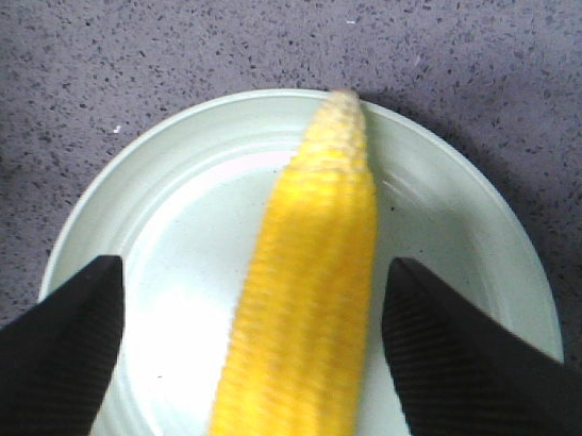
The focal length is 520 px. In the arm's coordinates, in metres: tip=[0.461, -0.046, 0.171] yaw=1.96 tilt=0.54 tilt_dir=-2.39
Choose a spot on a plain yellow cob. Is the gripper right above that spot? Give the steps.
Plain yellow cob: at (293, 371)
Where the gripper would land: (288, 277)
Error right in the picture ≈ 0.002 m
Error up in the picture ≈ -0.029 m
Picture right, in the arm's axes = (cos(yaw), sin(yaw)) = (cos(1.96), sin(1.96)) = (-0.379, 0.925)
Picture up, in the arm's axes = (-sin(yaw), cos(yaw)) = (-0.925, -0.379)
Move = error right * picture right + error up * picture up = 0.002 * (-0.379, 0.925) + (-0.029) * (-0.925, -0.379) = (0.026, 0.013) m
New position = tip + move = (0.461, -0.046) + (0.026, 0.013) = (0.487, -0.033) m
Distance to move = sqrt(0.026^2 + 0.013^2) = 0.029 m
Lined up (within 0.02 m)? 0.029 >= 0.02, so no
